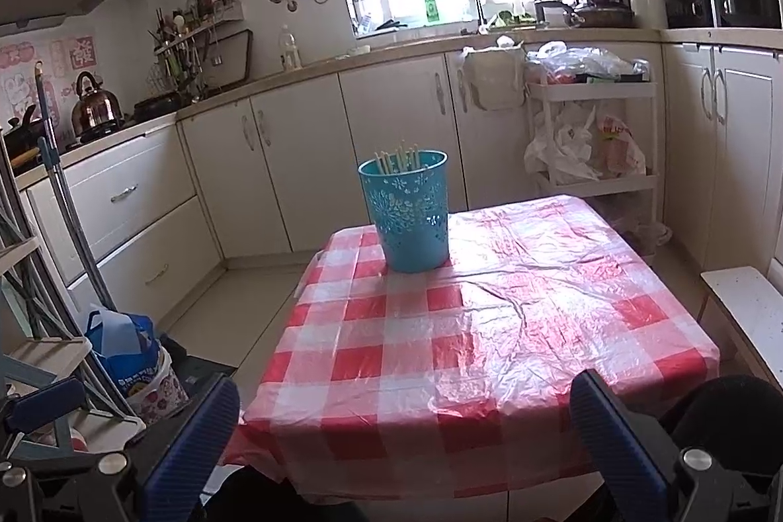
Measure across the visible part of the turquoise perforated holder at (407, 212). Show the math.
True size ≈ 12.0 cm
Opposite edges: (366, 209), (448, 208)
Size in the image = √((448 − 366)² + (209 − 208)²) = 82 px
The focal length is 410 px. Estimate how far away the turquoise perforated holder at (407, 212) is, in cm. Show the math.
Distance from the camera = focal length × true size / size in the image = 410 × 12.0 / 82 = 60.0 cm
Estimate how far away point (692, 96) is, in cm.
91.3
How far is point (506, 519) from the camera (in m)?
0.617
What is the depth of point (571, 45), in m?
1.062
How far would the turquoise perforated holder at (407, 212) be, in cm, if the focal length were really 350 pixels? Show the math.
Distance from the camera = focal length × true size / size in the image = 350 × 12.0 / 82 = 51.2 cm
